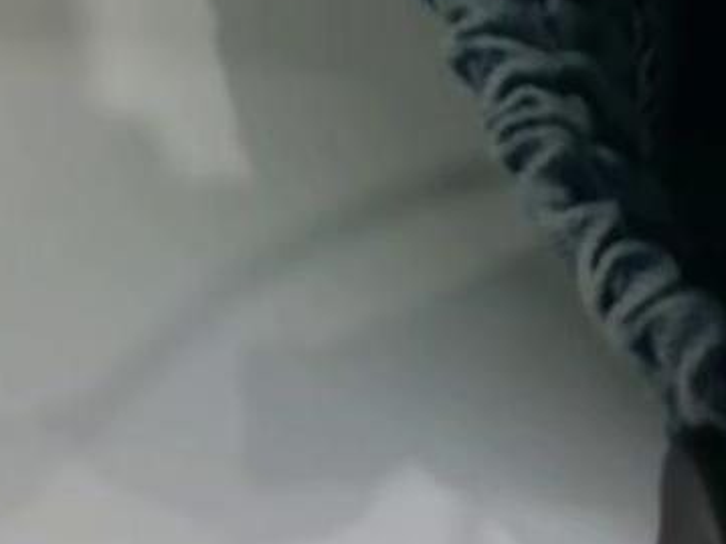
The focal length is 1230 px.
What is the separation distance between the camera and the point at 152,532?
0.243m

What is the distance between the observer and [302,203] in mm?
240

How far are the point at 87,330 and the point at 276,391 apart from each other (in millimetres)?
39

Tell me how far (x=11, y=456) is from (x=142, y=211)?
2.14 inches

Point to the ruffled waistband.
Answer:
(607, 267)

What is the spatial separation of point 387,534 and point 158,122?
0.092 metres

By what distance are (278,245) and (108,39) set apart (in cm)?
5.2

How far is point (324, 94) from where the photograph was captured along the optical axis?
240 mm

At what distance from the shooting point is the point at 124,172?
0.787ft

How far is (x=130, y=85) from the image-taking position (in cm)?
23.9

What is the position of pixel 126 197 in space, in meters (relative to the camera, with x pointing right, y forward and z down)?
(-0.046, 0.240, -0.015)

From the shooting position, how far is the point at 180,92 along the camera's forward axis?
9.41 inches

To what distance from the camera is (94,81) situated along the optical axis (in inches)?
9.36

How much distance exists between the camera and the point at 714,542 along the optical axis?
10.8 cm

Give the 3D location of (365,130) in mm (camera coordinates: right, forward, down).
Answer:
(0, 240, -28)
